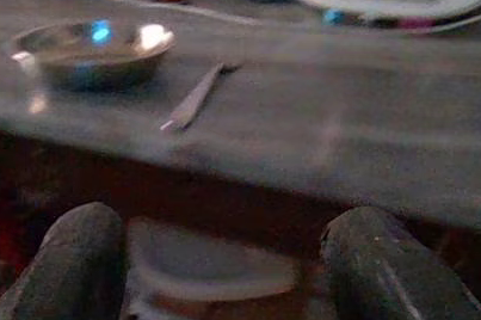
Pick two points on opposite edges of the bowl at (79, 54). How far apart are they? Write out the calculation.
Actual size ≈ 12.1 cm
Edge pixels: (11, 54), (164, 54)
Apparent size = 164 - 11 = 153 px
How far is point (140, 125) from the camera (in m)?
0.332
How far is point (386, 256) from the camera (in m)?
0.078
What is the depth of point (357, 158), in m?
0.297
